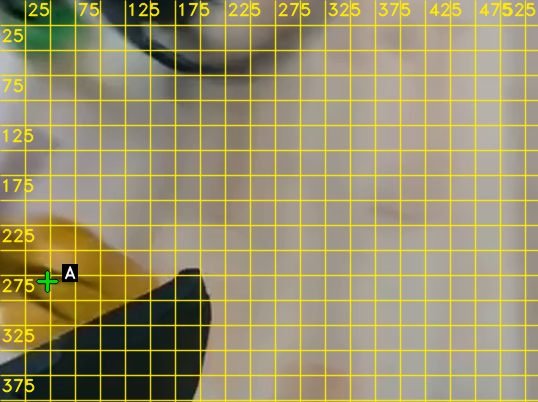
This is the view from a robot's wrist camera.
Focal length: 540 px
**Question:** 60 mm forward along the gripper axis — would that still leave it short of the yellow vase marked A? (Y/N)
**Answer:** Y

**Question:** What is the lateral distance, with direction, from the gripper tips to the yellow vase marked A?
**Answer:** The side offset from the fingertips to the yellow vase marked A works out to 141 mm to the left.

